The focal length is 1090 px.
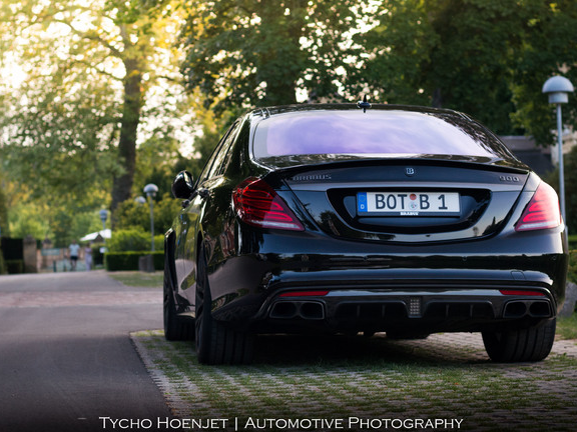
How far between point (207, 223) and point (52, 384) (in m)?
1.37

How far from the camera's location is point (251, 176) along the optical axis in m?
6.18

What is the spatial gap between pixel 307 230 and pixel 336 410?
1.29 meters

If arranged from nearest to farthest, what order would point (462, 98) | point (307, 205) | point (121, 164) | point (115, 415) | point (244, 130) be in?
point (115, 415), point (307, 205), point (244, 130), point (462, 98), point (121, 164)

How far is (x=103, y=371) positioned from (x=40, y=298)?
12850 millimetres

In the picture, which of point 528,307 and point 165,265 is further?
point 165,265

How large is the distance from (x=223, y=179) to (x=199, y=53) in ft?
56.8

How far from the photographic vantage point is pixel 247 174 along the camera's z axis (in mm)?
6264

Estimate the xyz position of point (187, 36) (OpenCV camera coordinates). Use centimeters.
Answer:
(-232, -415, 2511)

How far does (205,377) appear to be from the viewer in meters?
6.33

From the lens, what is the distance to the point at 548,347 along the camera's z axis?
6854mm

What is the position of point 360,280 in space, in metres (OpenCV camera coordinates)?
(0.39, 0.35, 5.91)

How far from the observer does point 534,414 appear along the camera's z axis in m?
4.75

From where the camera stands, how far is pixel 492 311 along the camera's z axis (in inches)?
239

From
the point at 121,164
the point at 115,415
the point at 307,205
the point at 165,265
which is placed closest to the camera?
the point at 115,415

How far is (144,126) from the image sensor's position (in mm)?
43963

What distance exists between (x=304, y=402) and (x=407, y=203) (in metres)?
1.38

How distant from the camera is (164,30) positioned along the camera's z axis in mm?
41876

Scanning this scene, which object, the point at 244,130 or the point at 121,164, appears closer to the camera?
the point at 244,130

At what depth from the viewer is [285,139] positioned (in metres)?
6.67

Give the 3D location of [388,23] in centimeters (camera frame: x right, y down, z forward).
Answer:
(223, -431, 2431)

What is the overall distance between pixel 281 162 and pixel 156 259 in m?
33.6

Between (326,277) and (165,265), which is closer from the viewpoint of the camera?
(326,277)
